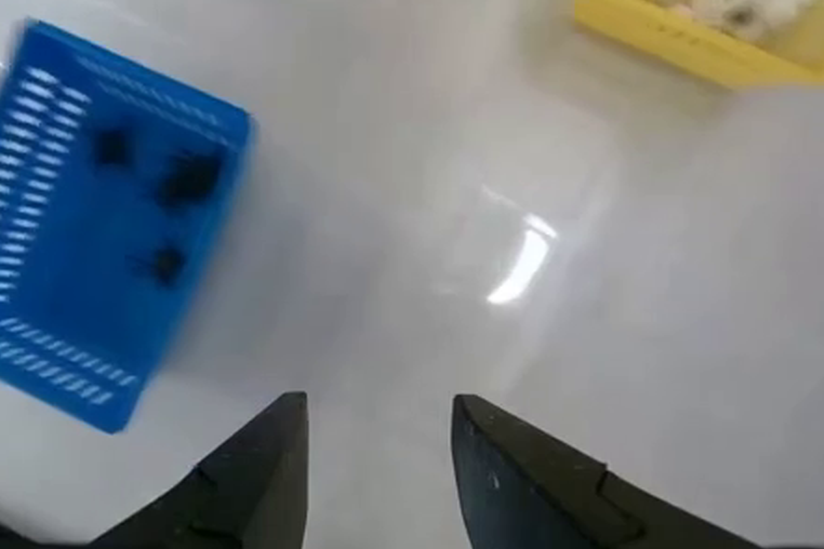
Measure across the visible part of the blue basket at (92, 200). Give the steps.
Real size ≈ 14.9 cm
Edges: (10, 384), (148, 71)
Apparent size = √((148 − 10)² + (384 − 71)²) = 342 px
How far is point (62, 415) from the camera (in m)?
0.327
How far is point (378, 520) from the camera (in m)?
0.315
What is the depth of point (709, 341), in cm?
29.4
